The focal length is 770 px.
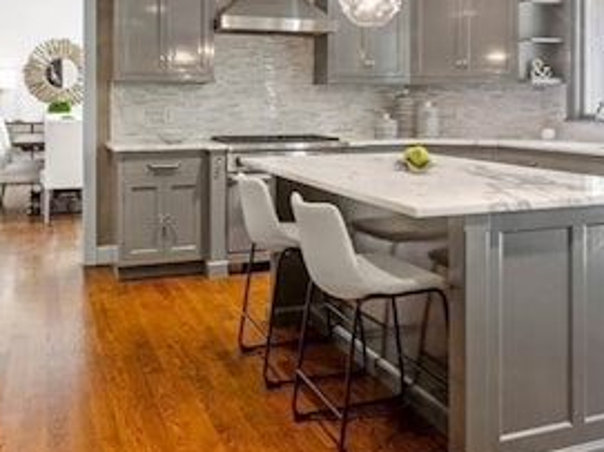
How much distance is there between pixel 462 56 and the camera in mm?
6067

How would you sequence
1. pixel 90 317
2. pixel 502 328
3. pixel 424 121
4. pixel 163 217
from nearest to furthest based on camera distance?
1. pixel 502 328
2. pixel 90 317
3. pixel 163 217
4. pixel 424 121

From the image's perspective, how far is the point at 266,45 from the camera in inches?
240

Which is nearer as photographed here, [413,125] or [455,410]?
[455,410]

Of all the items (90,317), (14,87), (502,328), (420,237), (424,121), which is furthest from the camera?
(14,87)

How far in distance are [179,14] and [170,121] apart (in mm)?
837

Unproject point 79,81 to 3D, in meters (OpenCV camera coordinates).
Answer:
(-2.85, -1.87, 9.83)

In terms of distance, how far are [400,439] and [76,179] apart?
619cm

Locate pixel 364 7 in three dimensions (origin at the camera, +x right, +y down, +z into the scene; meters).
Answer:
(0.33, -1.17, 4.03)

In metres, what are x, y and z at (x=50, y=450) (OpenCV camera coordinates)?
(-0.87, 0.77, 2.79)

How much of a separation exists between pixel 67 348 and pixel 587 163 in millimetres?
3258

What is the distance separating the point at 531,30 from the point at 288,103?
204 centimetres

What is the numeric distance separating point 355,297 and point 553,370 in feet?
2.20

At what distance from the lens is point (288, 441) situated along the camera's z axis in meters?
2.83

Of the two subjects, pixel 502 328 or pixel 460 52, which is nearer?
pixel 502 328

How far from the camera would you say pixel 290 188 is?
4.22 m

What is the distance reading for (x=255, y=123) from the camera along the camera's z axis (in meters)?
6.14

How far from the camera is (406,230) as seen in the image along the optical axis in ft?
9.95

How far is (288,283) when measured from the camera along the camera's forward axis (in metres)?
4.12

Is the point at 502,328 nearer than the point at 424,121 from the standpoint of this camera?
Yes

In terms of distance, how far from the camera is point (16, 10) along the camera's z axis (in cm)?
956

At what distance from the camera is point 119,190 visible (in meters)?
5.29

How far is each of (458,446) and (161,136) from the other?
4.03 m
